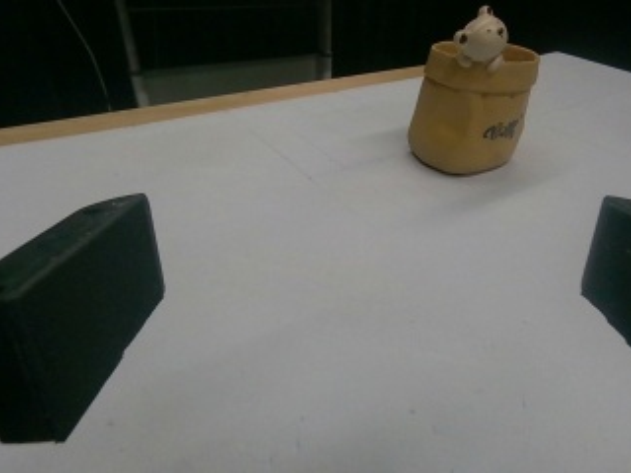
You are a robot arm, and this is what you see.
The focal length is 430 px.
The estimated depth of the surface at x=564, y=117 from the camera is forty centimetres.
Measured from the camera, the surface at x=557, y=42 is one hundred thirty-one centimetres away.
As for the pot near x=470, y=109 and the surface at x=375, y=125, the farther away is the surface at x=375, y=125.
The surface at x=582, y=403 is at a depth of fifteen centimetres.
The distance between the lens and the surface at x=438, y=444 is fourteen centimetres.
